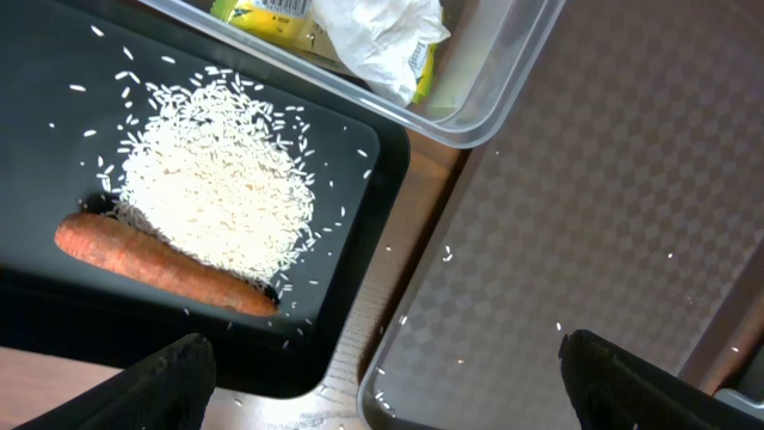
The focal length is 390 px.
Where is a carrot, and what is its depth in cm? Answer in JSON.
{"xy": [97, 239], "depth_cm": 20.8}
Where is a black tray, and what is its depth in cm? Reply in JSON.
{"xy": [80, 314], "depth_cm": 23.8}
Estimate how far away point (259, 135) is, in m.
0.23
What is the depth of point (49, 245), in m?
0.23
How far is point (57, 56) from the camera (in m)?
0.21
